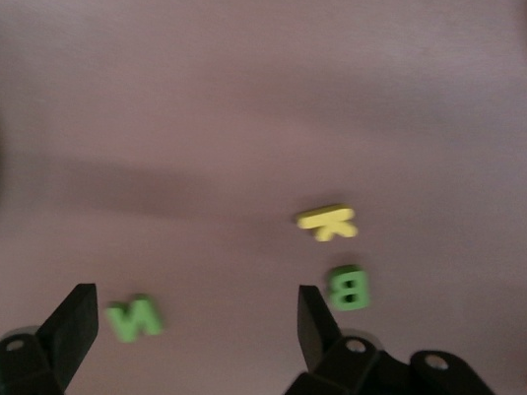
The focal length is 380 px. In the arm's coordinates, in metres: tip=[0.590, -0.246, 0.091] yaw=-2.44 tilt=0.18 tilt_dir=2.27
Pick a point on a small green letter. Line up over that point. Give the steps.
Small green letter: at (348, 280)
Where the gripper would land: (205, 219)
Offset right in the image ~ 0.098 m
Offset up in the image ~ -0.044 m
Image right, in the arm's axes = (cos(yaw), sin(yaw)) = (cos(-2.44), sin(-2.44)) = (-0.764, -0.645)
Image up, in the arm's axes = (-sin(yaw), cos(yaw)) = (0.645, -0.764)
Move = offset right * image right + offset up * image up = 0.098 * (-0.764, -0.645) + (-0.044) * (0.645, -0.764) = (-0.103, -0.030) m
Target = tip + move = (0.590, -0.246) + (-0.103, -0.030) = (0.487, -0.276) m
Distance to move = sqrt((-0.103)**2 + (-0.030)**2) = 0.107 m
Lined up before the move (within 0.02 m)? 0.107 >= 0.02, so no
